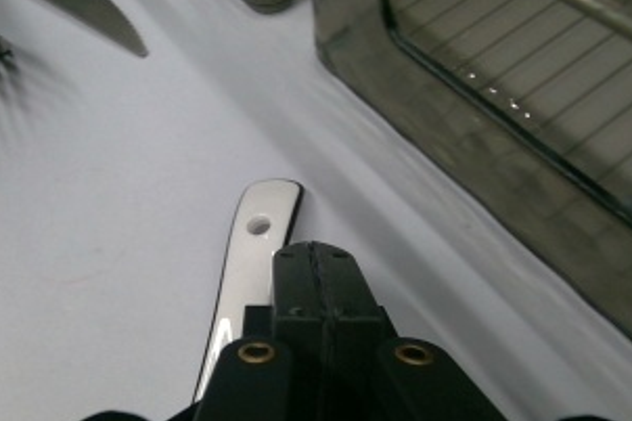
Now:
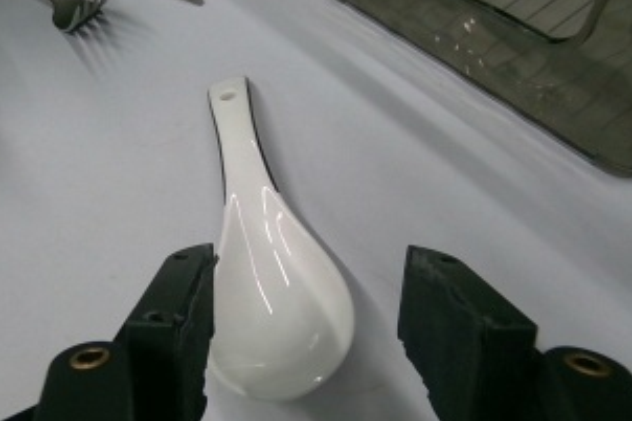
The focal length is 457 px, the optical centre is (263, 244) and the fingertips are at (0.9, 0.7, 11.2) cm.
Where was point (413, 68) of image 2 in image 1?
[428, 193]
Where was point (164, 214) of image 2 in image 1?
[68, 402]
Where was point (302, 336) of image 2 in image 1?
out of view
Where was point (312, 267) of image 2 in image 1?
out of view
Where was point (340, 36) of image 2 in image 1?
[329, 130]
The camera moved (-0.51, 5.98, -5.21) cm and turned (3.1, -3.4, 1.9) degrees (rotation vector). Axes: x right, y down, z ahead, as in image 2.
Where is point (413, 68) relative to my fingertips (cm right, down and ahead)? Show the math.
In image 1: (428, 193)
Lens distortion: small
Without the rotation = (428, 193) rotated by (-3.1, 3.4, -1.9) degrees = (457, 211)
Disparity in y = 211 − 68 = 143 px
Pixels from centre = 211 − 244 = -33 px
Depth = (focal length × move down − pixels from centre × move ahead) / disparity = (457 × 5.98 − (-33) × (-5.21)) / 143 = (2732.86 − 171.93) / 143 = 2560.93 / 143 = 17.9 cm
Right of the camera = (x − centre x) × depth / focal length = (413 − 263) × 17.9 / 457 = 5.9 cm
Down from the camera = (y − centre y) × depth / focal length = (68 − 244) × 17.9 / 457 = -6.9 cm
Offset = (right, down, depth) − fingertips = (5.9, -6.9, 17.9) − (0.9, 0.7, 11.2) = (5.0, -7.6, 6.7) cm
Is that point where the fingertips would close? no
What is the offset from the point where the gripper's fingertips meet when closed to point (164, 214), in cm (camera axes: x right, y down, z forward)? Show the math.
In image 1: (68, 402)
Lens distortion: small
Without the rotation = (68, 402) rotated by (-3.1, 3.4, -1.9) degrees = (101, 432)
Disparity in y = 432 − 214 = 218 px
Pixels from centre = 432 − 244 = 188 px
Depth = (focal length × move down − pixels from centre × move ahead) / disparity = (457 × 5.98 − 188 × (-5.21)) / 218 = (2732.86 − (-979.48)) / 218 = 3712.34 / 218 = 17.0 cm
Right of the camera = (x − centre x) × depth / focal length = (164 − 263) × 17.0 / 457 = -3.7 cm
Down from the camera = (y − centre y) × depth / focal length = (214 − 244) × 17.0 / 457 = -1.1 cm
Offset = (right, down, depth) − fingertips = (-3.7, -1.1, 17.0) − (0.9, 0.7, 11.2) = (-4.6, -1.8, 5.8) cm
Is that point where the fingertips would close? no
